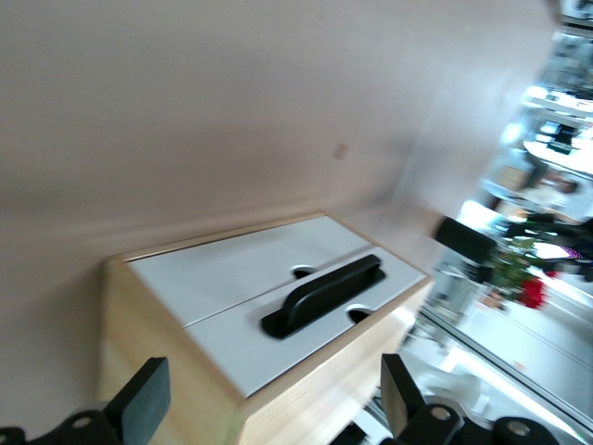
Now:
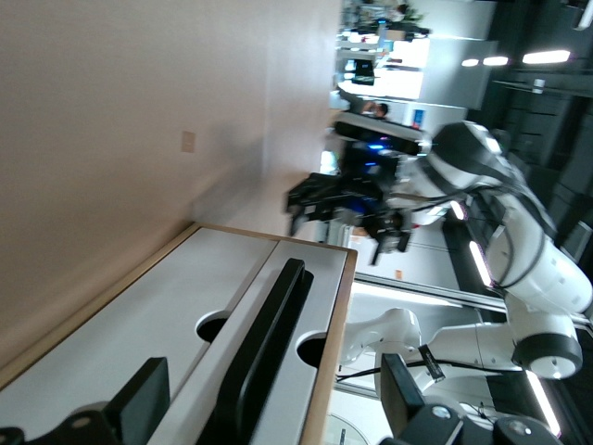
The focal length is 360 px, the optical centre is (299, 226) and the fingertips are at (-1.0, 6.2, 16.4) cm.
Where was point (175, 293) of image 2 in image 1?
[288, 245]
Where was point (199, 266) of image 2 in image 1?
[311, 237]
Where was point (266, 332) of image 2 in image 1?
[329, 282]
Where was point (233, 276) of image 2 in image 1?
[330, 252]
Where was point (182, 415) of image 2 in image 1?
[263, 303]
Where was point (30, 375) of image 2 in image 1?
[182, 253]
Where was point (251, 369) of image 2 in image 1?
[310, 294]
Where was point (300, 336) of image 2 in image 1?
[354, 304]
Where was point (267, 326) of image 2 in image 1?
[332, 280]
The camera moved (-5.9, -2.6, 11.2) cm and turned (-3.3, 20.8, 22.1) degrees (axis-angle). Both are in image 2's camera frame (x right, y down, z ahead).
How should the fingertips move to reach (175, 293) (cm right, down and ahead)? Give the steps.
Match in image 1: (288, 245)
Lens distortion: small
With the camera's turn undone = (288, 245) rotated by (3.3, -20.8, -22.1) degrees = (158, 255)
Parallax in y = 255 - 293 = -38 px
Pixels from centre = 255 - 226 = 29 px
Depth = (focal length * move down - pixels from centre * move ahead) / parallax = (360 * (-2.6) - 29 * 11.2) / (-38) = (-936 - 324.8) / (-38) = -1260.8 / (-38) = 33.2 cm
Right of the camera = (x - centre x) * depth / focal length = (175 - 299) * 33.2 / 360 = -11.4 cm
Down from the camera = (y - centre y) * depth / focal length = (293 - 226) * 33.2 / 360 = 6.2 cm
Offset = (right, down, depth) - fingertips = (-11.4, 6.2, 33.2) - (-1.0, 6.2, 16.4) = (-10.4, 0.0, 16.8) cm
Between the fingers? no
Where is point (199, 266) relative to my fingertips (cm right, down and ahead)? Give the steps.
Match in image 1: (311, 237)
Lens distortion: small
With the camera's turn undone = (311, 237) rotated by (3.3, -20.8, -22.1) degrees = (179, 237)
Parallax in y = 237 - 266 = -29 px
Pixels from centre = 237 - 226 = 11 px
Depth = (focal length * move down - pixels from centre * move ahead) / parallax = (360 * (-2.6) - 11 * 11.2) / (-29) = (-936 - 123.2) / (-29) = -1059.2 / (-29) = 36.5 cm
Right of the camera = (x - centre x) * depth / focal length = (199 - 299) * 36.5 / 360 = -10.1 cm
Down from the camera = (y - centre y) * depth / focal length = (266 - 226) * 36.5 / 360 = 4.1 cm
Offset = (right, down, depth) - fingertips = (-10.1, 4.1, 36.5) - (-1.0, 6.2, 16.4) = (-9.1, -2.1, 20.1) cm
Between the fingers? no
